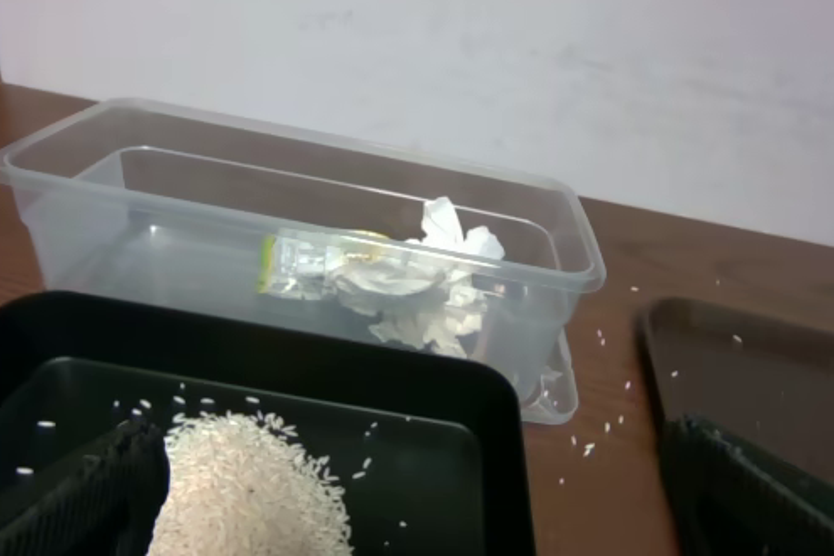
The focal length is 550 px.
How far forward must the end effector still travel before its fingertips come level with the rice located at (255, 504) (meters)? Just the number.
0.102
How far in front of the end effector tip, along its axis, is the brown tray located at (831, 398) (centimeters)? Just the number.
22.5
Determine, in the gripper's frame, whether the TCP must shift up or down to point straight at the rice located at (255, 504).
down
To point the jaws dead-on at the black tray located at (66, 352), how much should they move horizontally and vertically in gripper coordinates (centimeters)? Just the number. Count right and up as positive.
(-18.9, -11.0)
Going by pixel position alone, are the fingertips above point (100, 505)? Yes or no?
Yes
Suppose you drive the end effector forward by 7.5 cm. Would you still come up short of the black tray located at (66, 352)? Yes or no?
Yes
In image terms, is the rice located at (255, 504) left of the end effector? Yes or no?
Yes
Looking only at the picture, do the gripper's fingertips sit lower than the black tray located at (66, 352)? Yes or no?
Yes
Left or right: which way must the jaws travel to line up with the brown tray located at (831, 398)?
right
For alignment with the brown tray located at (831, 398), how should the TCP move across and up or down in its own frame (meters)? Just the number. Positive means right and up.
(0.295, -0.185)
